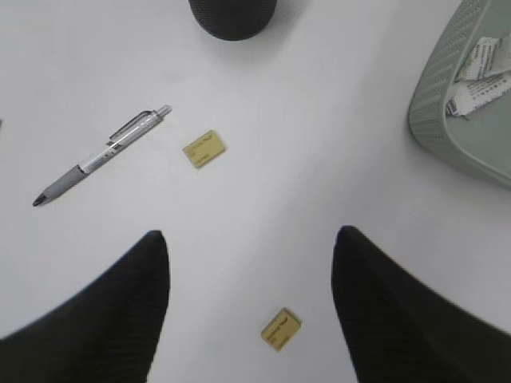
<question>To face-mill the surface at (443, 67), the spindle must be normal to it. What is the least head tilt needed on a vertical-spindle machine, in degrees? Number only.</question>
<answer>88</answer>
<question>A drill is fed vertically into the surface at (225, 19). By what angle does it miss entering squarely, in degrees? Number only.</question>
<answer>84</answer>
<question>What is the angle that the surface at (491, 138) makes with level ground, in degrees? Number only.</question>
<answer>1</answer>
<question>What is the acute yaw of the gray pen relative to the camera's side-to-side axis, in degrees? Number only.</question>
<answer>36</answer>
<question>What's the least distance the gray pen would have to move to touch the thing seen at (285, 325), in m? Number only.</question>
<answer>0.201</answer>
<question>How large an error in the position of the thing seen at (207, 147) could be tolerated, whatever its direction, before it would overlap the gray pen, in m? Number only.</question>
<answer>0.032</answer>
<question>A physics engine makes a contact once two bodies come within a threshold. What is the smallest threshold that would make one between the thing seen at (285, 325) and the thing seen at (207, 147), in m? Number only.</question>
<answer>0.149</answer>
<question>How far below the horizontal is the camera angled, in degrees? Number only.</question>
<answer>84</answer>
